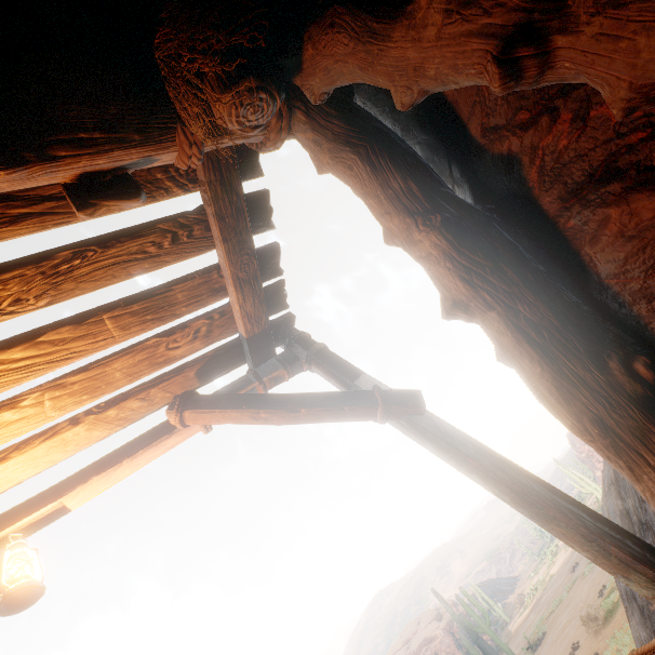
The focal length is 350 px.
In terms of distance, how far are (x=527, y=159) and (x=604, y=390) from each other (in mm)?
1048

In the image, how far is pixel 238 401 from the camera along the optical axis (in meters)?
2.97

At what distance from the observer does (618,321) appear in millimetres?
1498

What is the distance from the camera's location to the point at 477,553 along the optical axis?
229 ft

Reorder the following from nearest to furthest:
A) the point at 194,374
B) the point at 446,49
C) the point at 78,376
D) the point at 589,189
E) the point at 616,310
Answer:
1. the point at 446,49
2. the point at 589,189
3. the point at 616,310
4. the point at 78,376
5. the point at 194,374

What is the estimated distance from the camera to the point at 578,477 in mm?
24344

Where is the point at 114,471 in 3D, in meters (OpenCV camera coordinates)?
(-1.71, 1.16, 2.78)

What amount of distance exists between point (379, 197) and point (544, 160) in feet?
2.60

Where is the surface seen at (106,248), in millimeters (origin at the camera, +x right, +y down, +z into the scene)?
(-1471, -529, 2326)

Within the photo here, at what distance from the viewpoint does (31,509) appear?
2558 millimetres

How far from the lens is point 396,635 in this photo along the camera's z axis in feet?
212

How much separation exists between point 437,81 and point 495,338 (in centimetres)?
113

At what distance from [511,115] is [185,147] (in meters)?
1.59

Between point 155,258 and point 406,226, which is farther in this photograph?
point 155,258

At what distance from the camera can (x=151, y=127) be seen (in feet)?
5.67

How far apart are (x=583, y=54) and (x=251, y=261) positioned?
2.40 metres

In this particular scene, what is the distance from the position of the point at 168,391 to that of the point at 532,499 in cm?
300

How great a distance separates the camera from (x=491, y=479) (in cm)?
245

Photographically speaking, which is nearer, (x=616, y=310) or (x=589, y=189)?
(x=589, y=189)

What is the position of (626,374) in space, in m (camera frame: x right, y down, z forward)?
(1.21, 0.19, 1.38)

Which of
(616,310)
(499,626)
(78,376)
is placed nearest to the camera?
(616,310)

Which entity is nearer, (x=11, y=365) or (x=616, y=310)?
(x=616, y=310)

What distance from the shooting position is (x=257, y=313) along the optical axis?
127 inches
